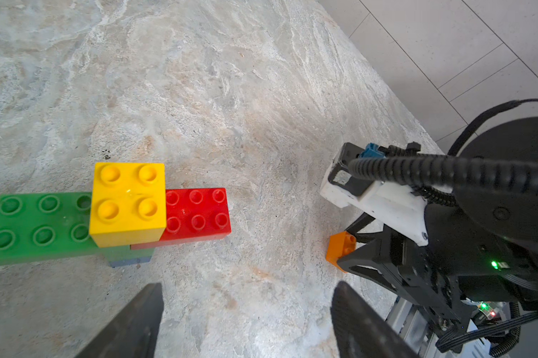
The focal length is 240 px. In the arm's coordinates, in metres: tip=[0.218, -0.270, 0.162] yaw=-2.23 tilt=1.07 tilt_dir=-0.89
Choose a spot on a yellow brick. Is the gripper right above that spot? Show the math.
Yellow brick: at (128, 202)
Spot straight below the gripper: (183, 303)
Gap right in the picture: about -0.052 m
Gap up in the picture: about 0.033 m
Picture right, in the arm's axes = (cos(yaw), sin(yaw)) = (cos(-2.23), sin(-2.23)) = (-0.612, -0.790)
Picture up, in the arm's axes = (-sin(yaw), cos(yaw)) = (0.790, -0.612)
Move = gap right * picture right + gap up * picture up = -0.052 * (-0.612, -0.790) + 0.033 * (0.790, -0.612) = (0.058, 0.021) m
Goal = tip + move = (0.218, -0.270) + (0.058, 0.021) = (0.276, -0.249) m
Distance to move = sqrt(0.058^2 + 0.021^2) = 0.062 m
Lined up (within 0.02 m)? 0.062 >= 0.02, so no
